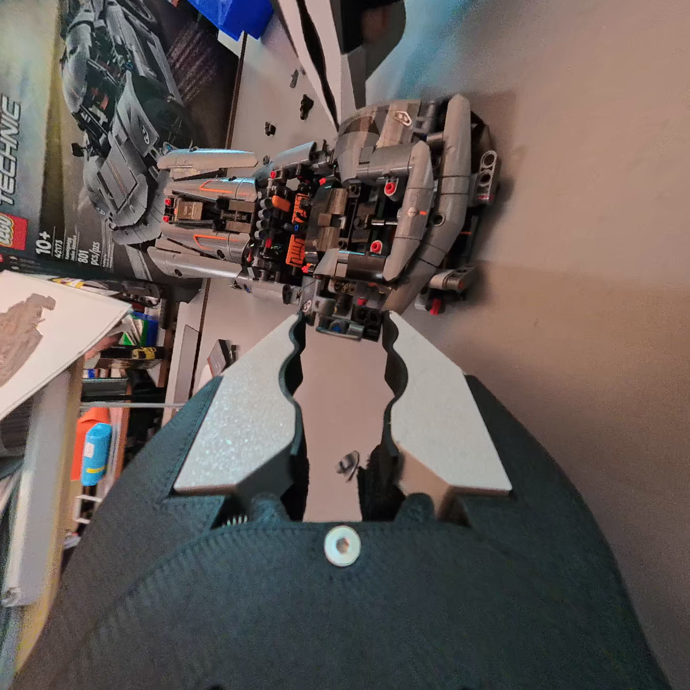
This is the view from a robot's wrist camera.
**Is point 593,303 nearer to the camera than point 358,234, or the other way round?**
Point 593,303.

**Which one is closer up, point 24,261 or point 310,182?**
Point 310,182.

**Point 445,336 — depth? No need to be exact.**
About 7 inches.

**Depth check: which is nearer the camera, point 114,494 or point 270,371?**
Point 114,494.

